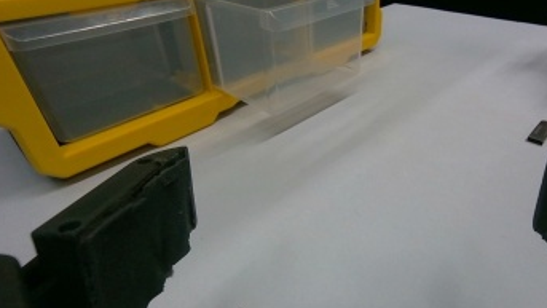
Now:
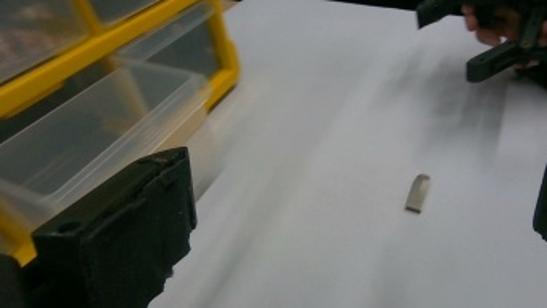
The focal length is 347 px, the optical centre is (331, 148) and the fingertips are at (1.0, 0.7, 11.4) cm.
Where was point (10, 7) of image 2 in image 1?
out of view
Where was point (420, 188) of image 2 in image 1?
[544, 128]
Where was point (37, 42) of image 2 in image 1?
out of view
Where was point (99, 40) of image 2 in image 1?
out of view
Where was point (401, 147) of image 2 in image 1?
[525, 103]
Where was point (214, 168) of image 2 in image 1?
[349, 90]
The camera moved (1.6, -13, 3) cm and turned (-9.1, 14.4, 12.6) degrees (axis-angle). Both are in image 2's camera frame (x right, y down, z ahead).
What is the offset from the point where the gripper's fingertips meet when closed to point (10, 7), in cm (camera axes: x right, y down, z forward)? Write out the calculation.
In image 1: out of view, so can't triangulate
Estimated depth ≈ 20.6 cm
Right of the camera ≈ -19.2 cm
Down from the camera ≈ -8.5 cm
Offset = (right, down, depth) - fingertips = (-19.2, -8.5, 20.6) - (1.0, 0.7, 11.4) = (-20.2, -9.2, 9.2) cm
Is that point where the fingertips would close? no
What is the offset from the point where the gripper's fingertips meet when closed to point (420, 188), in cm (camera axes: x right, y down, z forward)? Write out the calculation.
In image 1: (544, 128)
Lens distortion: small
Without the rotation = (544, 128) rotated by (9.1, -14.4, -12.6) degrees = (429, 43)
Shift in y = 43 - 188 = -145 px
Pixels from centre = 43 - 148 = -105 px
Depth = (focal length × move down - pixels from centre × move ahead) / shift = (347 × (-13) - (-105) × 3) / (-145) = (-4511 - (-315)) / (-145) = -4196 / (-145) = 28.9 cm
Right of the camera = (x - centre x) × depth / focal length = (420 - 331) × 28.9 / 347 = 7.4 cm
Down from the camera = (y - centre y) × depth / focal length = (188 - 148) × 28.9 / 347 = 3.3 cm
Offset = (right, down, depth) - fingertips = (7.4, 3.3, 28.9) - (1.0, 0.7, 11.4) = (6.4, 2.6, 17.5) cm
Is that point where the fingertips would close? no
